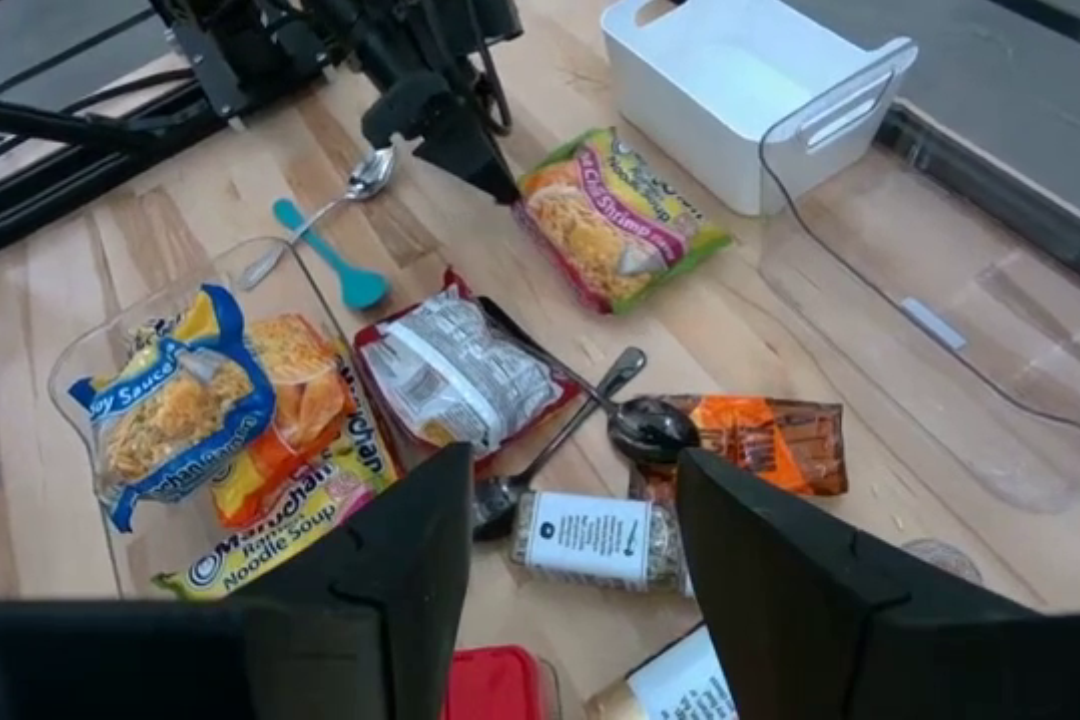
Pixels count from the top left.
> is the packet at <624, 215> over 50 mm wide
Yes.
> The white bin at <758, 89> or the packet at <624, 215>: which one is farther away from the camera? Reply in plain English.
Of the two, the white bin at <758, 89> and the packet at <624, 215>, the farther is the white bin.
